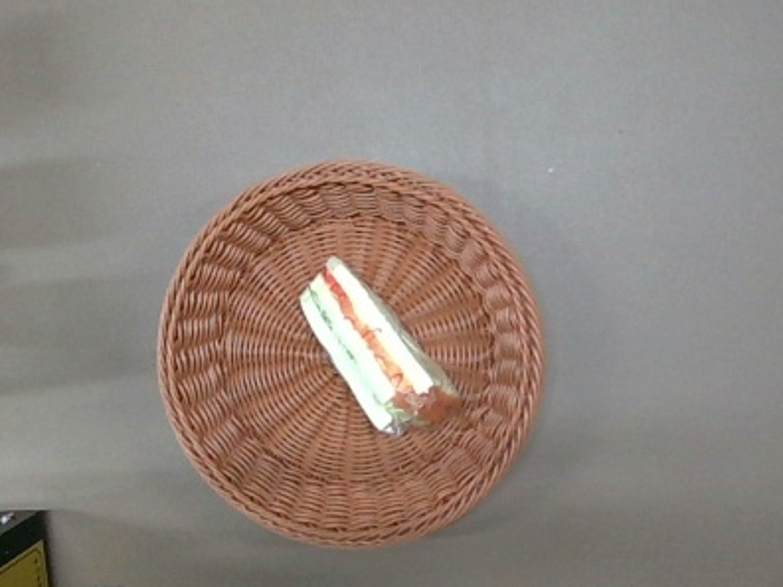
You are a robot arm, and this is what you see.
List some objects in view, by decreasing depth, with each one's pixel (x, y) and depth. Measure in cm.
1. round wicker basket: [254, 402]; 62.7 cm
2. plastic-wrapped bread: [396, 384]; 52.1 cm

